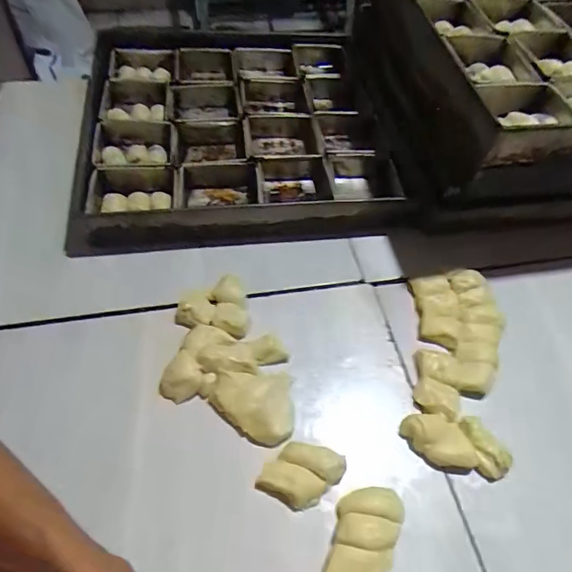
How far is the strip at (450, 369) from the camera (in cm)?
51.6
